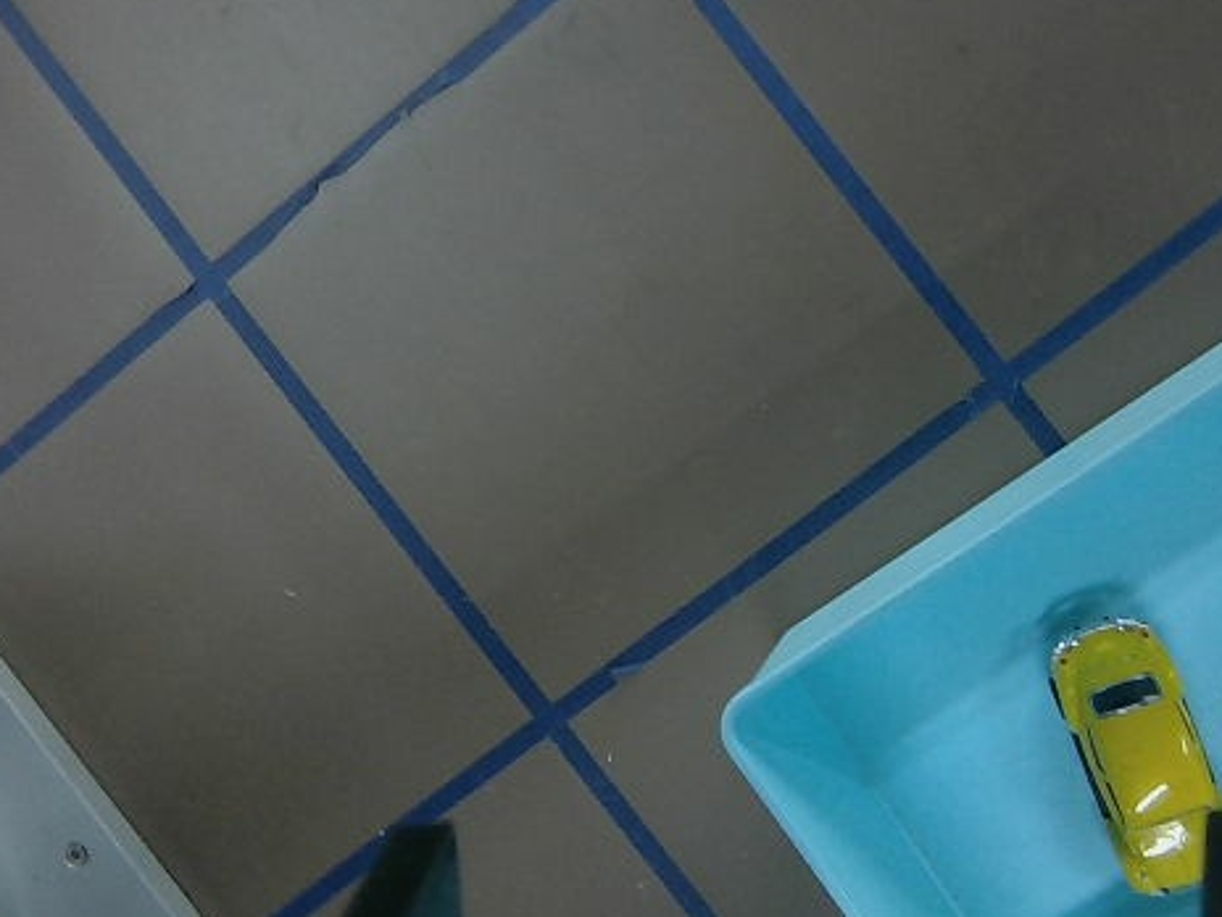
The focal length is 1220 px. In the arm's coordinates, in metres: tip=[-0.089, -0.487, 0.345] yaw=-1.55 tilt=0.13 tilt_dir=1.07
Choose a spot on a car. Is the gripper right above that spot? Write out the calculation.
Car: pixel (1115, 681)
Spot straight below the gripper: (863, 520)
Gap right in the image ≈ 0.096 m
Gap up in the image ≈ -0.058 m
Image right, in the arm's axes = (cos(yaw), sin(yaw)) = (cos(-1.55), sin(-1.55)) = (0.021, -1.000)
Image up, in the arm's axes = (-sin(yaw), cos(yaw)) = (1.000, 0.021)
Move = gap right × image right + gap up × image up = 0.096 × (0.021, -1.000) + (-0.058) × (1.000, 0.021) = (-0.056, -0.097) m
New position = tip + move = (-0.089, -0.487) + (-0.056, -0.097) = (-0.145, -0.584) m
Distance to move = √((-0.056)² + (-0.097)²) = 0.112 m
Lined up (within 0.02 m)? 0.112 ≥ 0.02, so no
